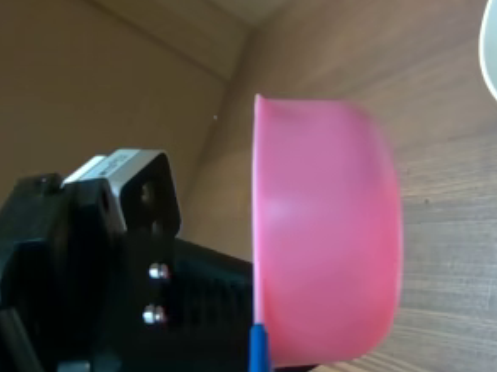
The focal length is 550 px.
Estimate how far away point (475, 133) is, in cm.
39.5
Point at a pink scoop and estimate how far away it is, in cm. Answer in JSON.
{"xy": [326, 187], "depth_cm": 12.3}
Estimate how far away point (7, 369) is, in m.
0.14
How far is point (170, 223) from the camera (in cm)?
24.3
